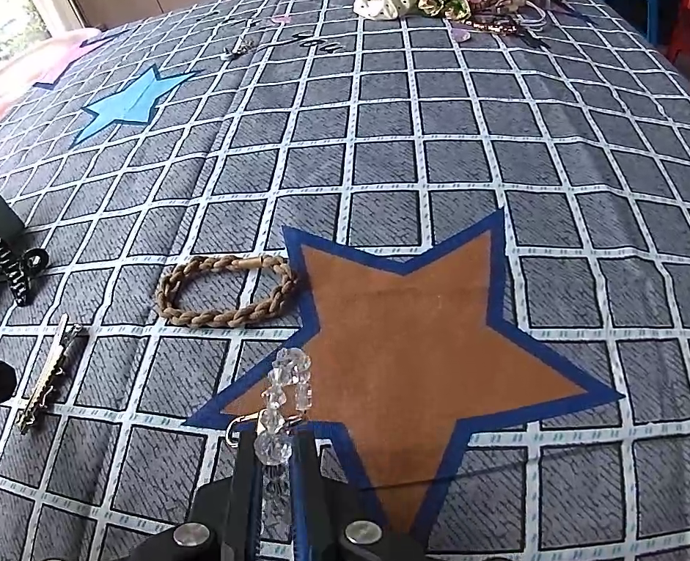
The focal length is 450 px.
Question: The spot at (443, 299) is how far from the camera? Give it in inches.
Answer: Roughly 7.2 inches.

Question: Taking depth into account, what's the distance between the spot at (122, 383) and the spot at (46, 34)? Give it in inches.
Answer: Roughly 65.8 inches.

Question: What depth would a depth sensor at the camera report for the spot at (328, 531)? Give it in inches.
Answer: Roughly 2.9 inches.

Question: Which sits in front relative to the camera, the spot at (258, 94) or the spot at (191, 273)?
Answer: The spot at (191, 273).

Question: Need depth of the spot at (229, 522) from the camera. Give it in inches.
Answer: Roughly 2.9 inches.

Question: Can you tell how far the spot at (122, 383) is from the camera? Give it in inches.
Answer: Roughly 7.0 inches.

Question: Compute the norm of the vector from the spot at (328, 531) to the spot at (443, 299). Give it in inches.
Answer: Roughly 4.9 inches.

